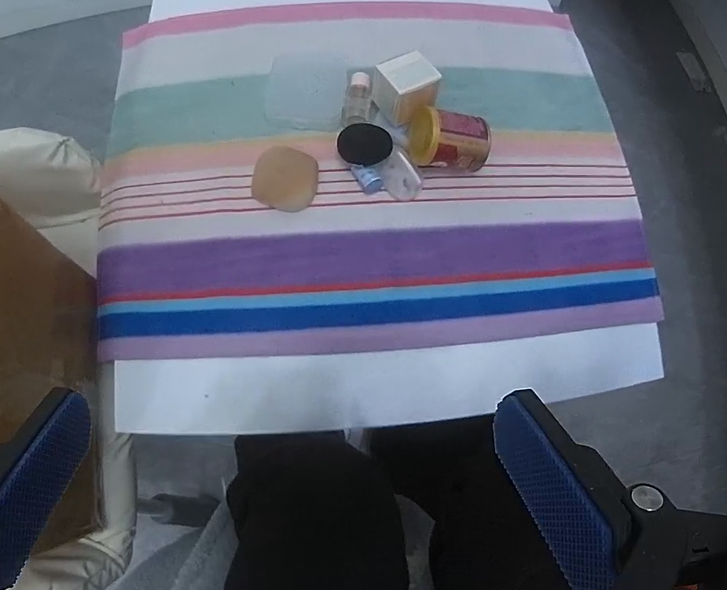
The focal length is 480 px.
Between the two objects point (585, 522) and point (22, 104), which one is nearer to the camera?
point (585, 522)

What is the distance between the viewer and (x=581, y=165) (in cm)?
48.9

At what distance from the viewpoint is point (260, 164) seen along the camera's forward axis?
17.60 inches

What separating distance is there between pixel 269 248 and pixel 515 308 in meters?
0.238

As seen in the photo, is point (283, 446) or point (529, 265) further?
point (529, 265)

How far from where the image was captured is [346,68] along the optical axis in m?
0.468

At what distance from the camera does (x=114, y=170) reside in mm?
449

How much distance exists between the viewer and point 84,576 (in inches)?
13.78

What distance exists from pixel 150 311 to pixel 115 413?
0.337 feet

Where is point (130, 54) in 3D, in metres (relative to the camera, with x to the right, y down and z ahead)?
(-0.280, -0.297, 0.492)

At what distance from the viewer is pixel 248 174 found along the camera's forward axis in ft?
1.491

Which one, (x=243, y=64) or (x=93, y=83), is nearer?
(x=243, y=64)

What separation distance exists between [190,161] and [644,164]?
1.078m

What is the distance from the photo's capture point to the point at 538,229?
0.466 m

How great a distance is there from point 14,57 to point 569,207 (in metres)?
1.434

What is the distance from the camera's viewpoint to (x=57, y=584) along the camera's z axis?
316 millimetres

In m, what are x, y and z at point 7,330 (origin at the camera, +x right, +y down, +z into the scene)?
(-0.244, 0.030, 0.268)

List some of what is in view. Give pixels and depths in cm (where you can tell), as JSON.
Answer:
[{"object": "desk", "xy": [372, 393], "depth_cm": 41.7}, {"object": "white-topped box", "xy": [409, 84], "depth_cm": 41.4}, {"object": "striped cloth", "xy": [372, 268], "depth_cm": 44.3}, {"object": "clear flat lid", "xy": [306, 87]}, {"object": "black disc", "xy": [362, 143], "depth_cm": 44.6}, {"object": "small bottle", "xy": [359, 94], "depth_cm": 46.4}]
